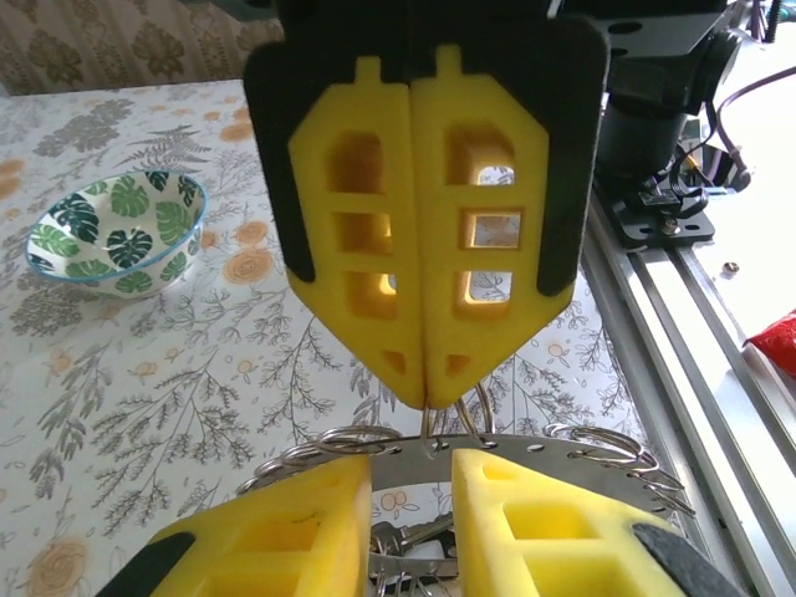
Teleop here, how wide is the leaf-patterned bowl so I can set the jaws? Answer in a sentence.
My estimate is 5 inches.
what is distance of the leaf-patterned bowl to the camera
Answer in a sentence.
The camera is 15 inches from the leaf-patterned bowl.
